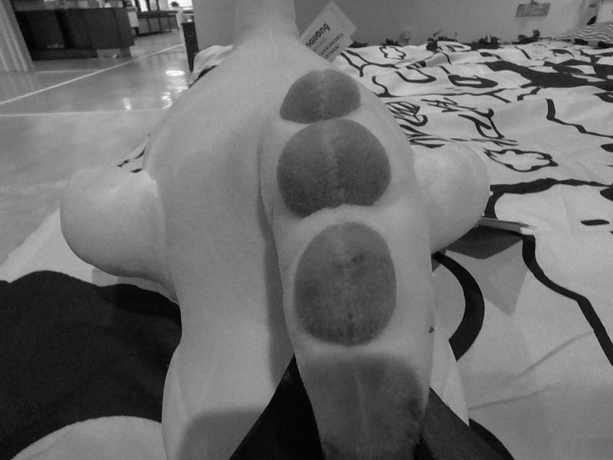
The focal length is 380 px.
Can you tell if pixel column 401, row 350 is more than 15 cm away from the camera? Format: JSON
{"value": false}
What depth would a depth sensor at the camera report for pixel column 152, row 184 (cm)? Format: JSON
{"value_cm": 12.6}
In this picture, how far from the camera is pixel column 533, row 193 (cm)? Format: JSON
{"value_cm": 28.1}
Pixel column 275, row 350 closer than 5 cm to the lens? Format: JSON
{"value": false}
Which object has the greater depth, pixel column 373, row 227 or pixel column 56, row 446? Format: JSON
{"value": "pixel column 56, row 446"}
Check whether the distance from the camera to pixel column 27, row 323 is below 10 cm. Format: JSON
{"value": false}
